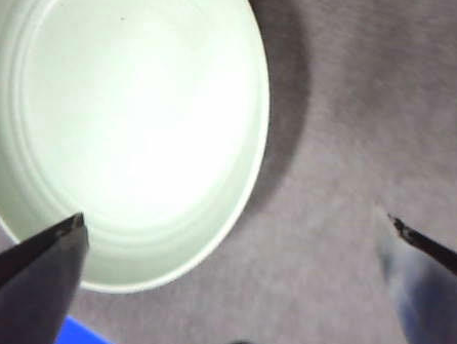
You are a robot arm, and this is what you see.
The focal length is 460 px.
Query: How much should the hand move in the plane normal to the approach direction to point right at the plate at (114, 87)?
Result: 6.6 cm left and 0.4 cm up, then it's aligned.
Query: What depth would a depth sensor at the camera report for the plate?
Result: Depth: 25.8 cm.
